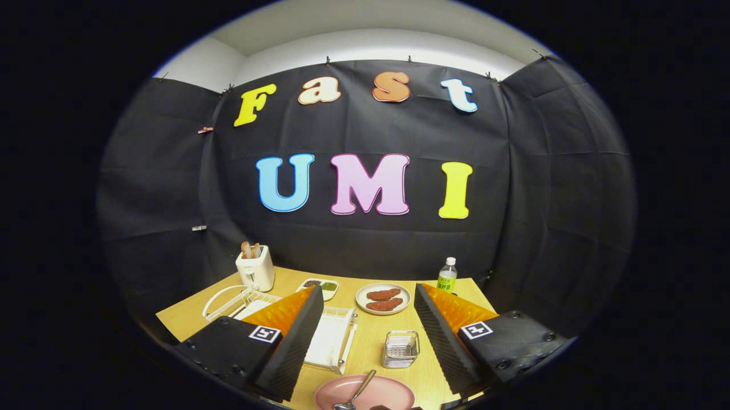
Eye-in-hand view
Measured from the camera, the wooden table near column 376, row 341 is fifteen inches away.
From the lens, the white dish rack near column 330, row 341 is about fifteen inches away.
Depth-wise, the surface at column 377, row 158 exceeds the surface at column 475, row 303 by ten inches.
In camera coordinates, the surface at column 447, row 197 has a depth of thirty-two inches.
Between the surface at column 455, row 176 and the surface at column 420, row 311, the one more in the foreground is the surface at column 420, row 311.
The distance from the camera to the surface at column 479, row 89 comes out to twenty-eight inches.
